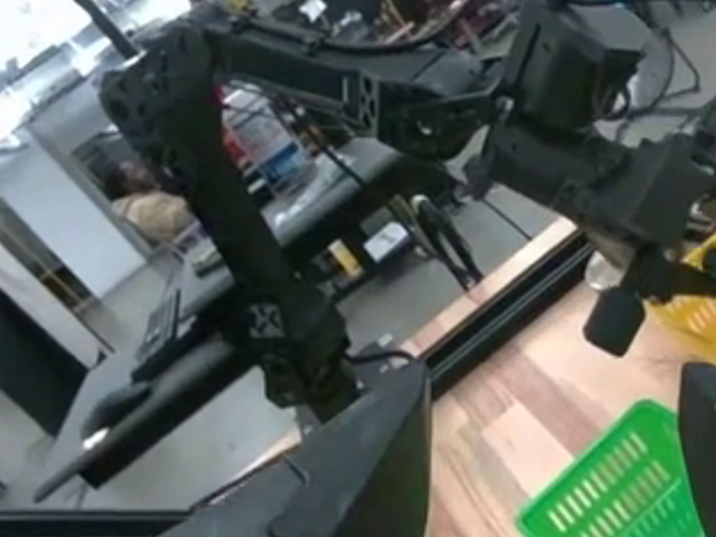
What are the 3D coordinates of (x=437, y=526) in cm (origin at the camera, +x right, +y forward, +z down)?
(6.4, 58.2, 20.3)

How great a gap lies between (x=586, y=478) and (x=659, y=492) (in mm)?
50

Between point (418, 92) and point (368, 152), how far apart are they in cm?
90.4

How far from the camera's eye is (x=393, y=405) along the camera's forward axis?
90 mm

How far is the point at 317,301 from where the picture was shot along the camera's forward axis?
0.716 metres

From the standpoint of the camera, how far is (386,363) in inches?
31.98

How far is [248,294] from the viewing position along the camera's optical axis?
683mm

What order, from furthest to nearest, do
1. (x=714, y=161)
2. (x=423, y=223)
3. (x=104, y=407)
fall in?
(x=423, y=223)
(x=104, y=407)
(x=714, y=161)

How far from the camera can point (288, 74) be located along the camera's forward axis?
0.527 metres

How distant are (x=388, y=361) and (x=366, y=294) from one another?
2.888m

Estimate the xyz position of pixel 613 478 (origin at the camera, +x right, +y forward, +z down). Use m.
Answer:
(0.158, 0.441, 0.130)

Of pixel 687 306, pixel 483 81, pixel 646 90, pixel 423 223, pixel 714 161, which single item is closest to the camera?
pixel 714 161

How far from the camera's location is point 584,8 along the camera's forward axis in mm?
431

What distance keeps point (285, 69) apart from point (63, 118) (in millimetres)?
4239

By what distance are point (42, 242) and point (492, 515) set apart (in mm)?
4364

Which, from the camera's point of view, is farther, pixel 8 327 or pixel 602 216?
pixel 8 327

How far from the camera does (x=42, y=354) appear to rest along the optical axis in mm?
4008

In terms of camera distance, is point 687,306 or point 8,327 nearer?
point 687,306

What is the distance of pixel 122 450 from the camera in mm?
1192

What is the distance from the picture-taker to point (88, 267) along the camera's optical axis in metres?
4.540

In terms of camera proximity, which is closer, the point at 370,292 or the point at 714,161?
the point at 714,161

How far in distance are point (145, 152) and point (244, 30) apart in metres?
0.132

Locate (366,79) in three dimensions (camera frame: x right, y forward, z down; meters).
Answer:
(0.007, 0.494, -0.125)
